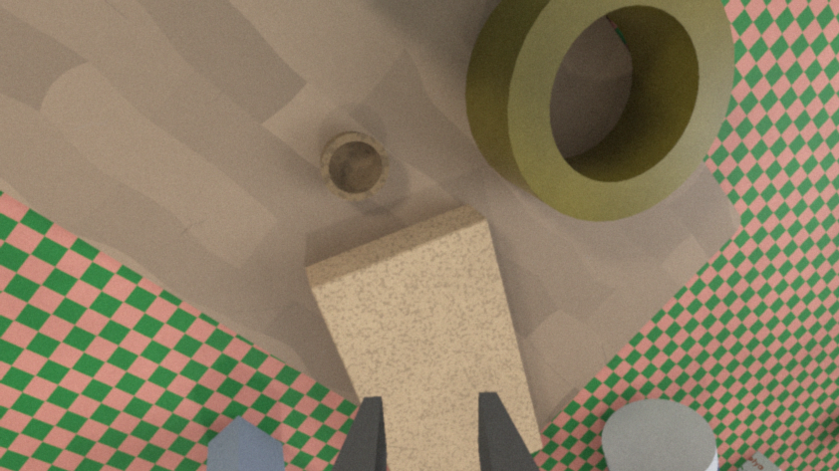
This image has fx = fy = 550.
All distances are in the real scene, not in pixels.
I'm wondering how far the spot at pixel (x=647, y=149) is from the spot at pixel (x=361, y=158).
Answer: 14.0 cm
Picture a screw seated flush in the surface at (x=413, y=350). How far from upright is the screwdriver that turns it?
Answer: 0°
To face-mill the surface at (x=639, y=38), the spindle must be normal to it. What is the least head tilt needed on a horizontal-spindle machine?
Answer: 0°
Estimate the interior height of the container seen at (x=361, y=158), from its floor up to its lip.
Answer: 1.0 cm
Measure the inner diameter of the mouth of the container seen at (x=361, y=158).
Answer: 2.5 cm
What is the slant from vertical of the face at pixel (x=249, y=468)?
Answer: 0°
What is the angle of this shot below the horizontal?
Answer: 63°
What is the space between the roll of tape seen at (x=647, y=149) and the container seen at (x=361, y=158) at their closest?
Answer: 4.6 cm
